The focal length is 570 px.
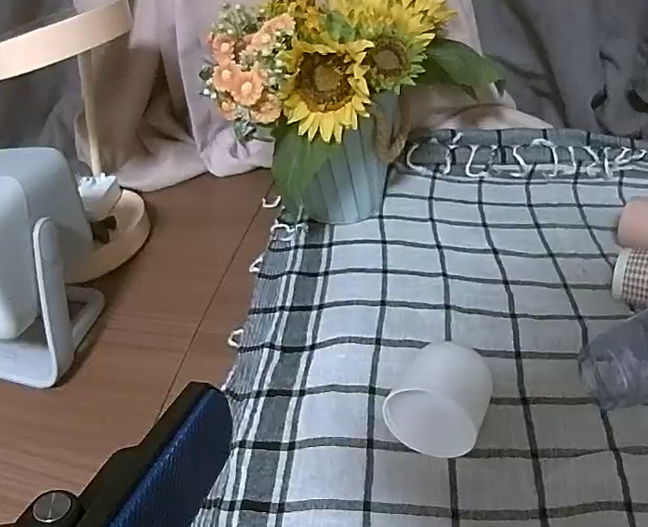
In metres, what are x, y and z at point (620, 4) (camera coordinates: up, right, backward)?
(0.315, 0.344, -0.569)

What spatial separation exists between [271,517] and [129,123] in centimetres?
61.8

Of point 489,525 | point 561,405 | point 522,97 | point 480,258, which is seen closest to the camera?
point 489,525

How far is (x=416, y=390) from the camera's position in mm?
363

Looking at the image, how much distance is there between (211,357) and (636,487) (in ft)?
1.211

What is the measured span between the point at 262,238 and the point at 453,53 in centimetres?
30.6

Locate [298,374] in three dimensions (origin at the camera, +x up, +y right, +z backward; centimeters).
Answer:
(-9.3, -2.3, -47.8)

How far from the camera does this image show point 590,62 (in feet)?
2.047

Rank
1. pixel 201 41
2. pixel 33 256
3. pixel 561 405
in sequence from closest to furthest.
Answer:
pixel 561 405, pixel 33 256, pixel 201 41

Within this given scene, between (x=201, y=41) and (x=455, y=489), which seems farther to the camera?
(x=201, y=41)

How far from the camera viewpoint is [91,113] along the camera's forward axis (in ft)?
2.345

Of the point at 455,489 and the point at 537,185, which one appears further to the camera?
the point at 537,185

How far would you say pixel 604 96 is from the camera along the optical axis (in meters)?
0.656

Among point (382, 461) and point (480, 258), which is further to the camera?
point (480, 258)

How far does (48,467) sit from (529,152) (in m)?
0.659

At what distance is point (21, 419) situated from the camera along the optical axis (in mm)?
468

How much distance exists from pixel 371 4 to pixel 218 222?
319 mm

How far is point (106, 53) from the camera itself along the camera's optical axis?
2.367 ft

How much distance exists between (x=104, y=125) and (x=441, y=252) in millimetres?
511

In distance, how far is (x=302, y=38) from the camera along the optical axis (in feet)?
1.611

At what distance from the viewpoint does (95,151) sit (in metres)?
0.740

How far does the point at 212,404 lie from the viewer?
0.107 meters

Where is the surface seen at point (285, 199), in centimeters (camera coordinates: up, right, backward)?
(6.2, -3.8, -55.8)
